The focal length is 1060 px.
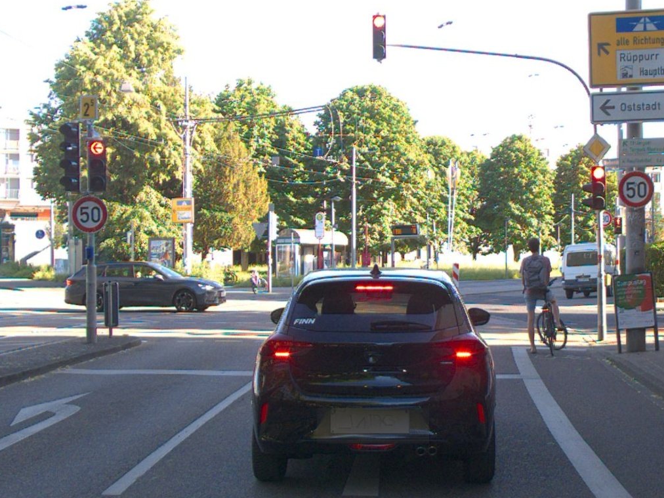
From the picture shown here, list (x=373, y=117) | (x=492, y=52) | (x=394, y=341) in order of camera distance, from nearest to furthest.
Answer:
(x=394, y=341), (x=492, y=52), (x=373, y=117)

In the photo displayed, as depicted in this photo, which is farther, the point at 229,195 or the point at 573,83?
the point at 229,195

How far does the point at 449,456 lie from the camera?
7.30 metres

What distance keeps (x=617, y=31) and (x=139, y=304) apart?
58.7ft

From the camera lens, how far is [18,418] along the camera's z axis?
10.4 meters

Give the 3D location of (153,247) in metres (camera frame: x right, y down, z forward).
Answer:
(-9.37, -0.08, 56.96)

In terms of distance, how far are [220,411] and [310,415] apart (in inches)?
158

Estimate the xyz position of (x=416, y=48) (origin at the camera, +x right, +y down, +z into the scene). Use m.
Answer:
(1.68, -3.77, 20.92)

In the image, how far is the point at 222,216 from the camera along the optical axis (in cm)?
6290

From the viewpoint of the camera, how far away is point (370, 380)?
6938 millimetres

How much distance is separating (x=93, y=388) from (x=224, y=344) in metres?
6.43

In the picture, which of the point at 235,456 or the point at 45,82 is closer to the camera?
the point at 235,456

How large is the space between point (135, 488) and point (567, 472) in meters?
3.09

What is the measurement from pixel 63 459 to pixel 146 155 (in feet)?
171

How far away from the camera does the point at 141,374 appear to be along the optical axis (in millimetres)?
14121

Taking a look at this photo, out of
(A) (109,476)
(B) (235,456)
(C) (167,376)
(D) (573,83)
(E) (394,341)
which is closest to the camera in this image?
(E) (394,341)

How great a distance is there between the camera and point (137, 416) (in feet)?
34.4

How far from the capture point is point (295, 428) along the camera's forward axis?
697 cm

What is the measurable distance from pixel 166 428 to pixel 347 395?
3365 millimetres

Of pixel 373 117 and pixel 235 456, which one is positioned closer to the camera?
pixel 235 456

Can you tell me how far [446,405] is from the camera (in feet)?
22.6

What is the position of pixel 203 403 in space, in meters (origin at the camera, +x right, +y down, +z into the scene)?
(-1.36, 1.57, 11.36)

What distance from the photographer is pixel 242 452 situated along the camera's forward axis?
27.7 ft
